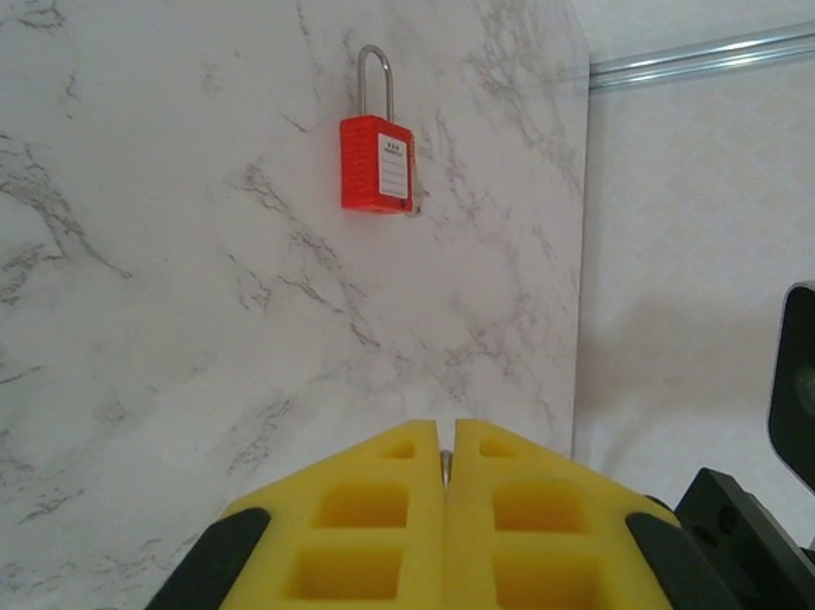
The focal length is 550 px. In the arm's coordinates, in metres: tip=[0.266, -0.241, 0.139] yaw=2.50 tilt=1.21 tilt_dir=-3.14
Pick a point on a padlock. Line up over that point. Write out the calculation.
Padlock: pixel (378, 148)
Going straight down, the gripper lands at: (27, 400)
Gap right in the picture ≈ 0.138 m
Gap up in the picture ≈ 0.109 m
Picture right, in the arm's axes = (cos(yaw), sin(yaw)) = (cos(2.50), sin(2.50)) = (-0.801, 0.598)
Picture up, in the arm's axes = (-sin(yaw), cos(yaw)) = (-0.598, -0.801)
Move = gap right · picture right + gap up · picture up = 0.138 · (-0.801, 0.598) + 0.109 · (-0.598, -0.801) = (-0.176, -0.005) m
Target = tip + move = (0.266, -0.241) + (-0.176, -0.005) = (0.090, -0.246) m
Distance to move = √((-0.176)² + (-0.005)²) = 0.176 m
Already lined up (within 0.02 m)? 0.176 ≥ 0.02, so no
